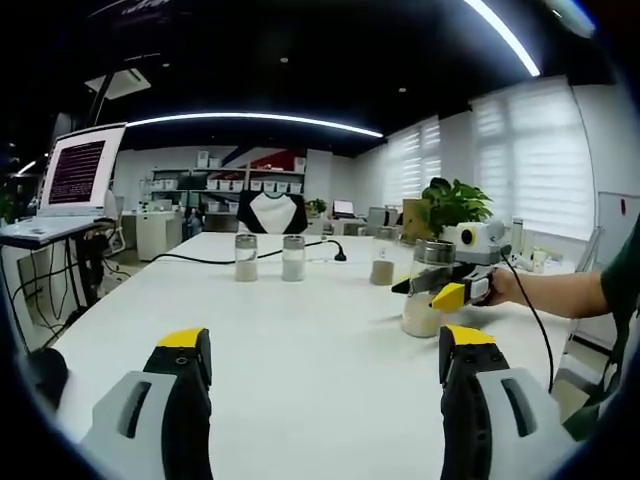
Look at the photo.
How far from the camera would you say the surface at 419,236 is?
97.8 centimeters
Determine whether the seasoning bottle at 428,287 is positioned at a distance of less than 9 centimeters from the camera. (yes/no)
no
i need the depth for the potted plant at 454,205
81.8 centimeters
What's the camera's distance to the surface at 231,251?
63.0 centimeters
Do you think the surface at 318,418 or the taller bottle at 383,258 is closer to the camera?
the surface at 318,418
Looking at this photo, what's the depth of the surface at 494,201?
188.7 centimeters
